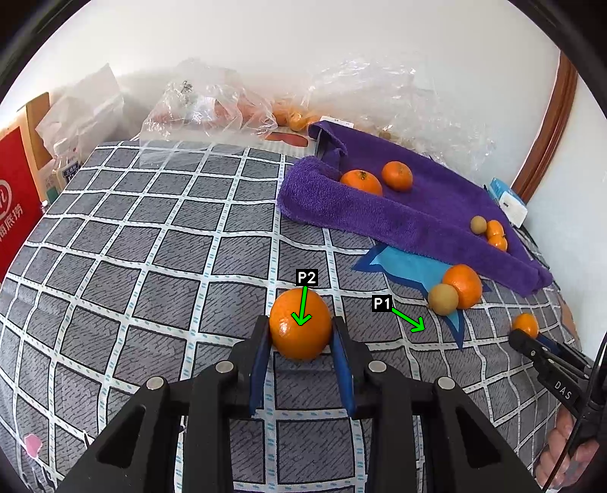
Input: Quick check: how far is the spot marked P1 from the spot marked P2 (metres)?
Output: 0.098
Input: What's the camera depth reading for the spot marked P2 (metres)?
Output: 0.100
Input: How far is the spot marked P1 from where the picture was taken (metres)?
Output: 0.143
